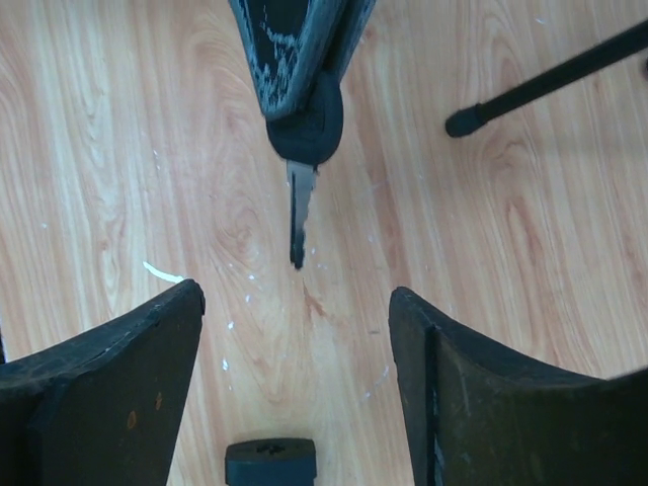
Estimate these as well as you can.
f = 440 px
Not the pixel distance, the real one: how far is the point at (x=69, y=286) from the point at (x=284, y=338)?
Best guess: 146 mm.

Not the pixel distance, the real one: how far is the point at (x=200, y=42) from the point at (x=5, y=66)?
Best guess: 130 mm.

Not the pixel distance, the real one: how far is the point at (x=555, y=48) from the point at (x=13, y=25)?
Best guess: 382 mm.

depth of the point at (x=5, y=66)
Roughly 281 mm.

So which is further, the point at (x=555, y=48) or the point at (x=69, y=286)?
The point at (x=555, y=48) lies farther out.

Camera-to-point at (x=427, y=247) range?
Somewhere near 307 mm.

